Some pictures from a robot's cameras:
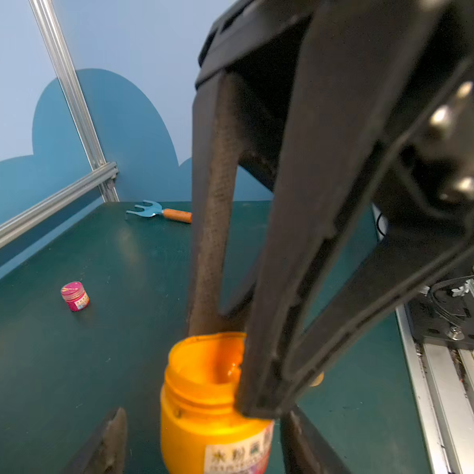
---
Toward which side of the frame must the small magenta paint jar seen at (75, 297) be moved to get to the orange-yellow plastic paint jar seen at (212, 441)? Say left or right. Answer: right
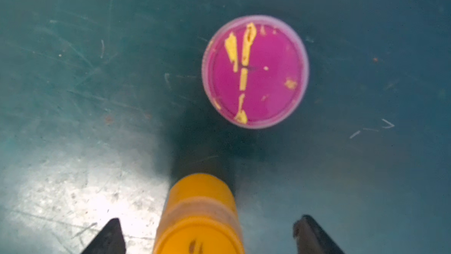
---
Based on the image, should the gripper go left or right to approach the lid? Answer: right
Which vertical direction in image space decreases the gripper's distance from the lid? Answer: up
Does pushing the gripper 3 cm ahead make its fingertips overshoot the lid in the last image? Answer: yes
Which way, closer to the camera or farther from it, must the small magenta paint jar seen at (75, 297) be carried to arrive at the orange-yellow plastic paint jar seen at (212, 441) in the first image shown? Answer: closer
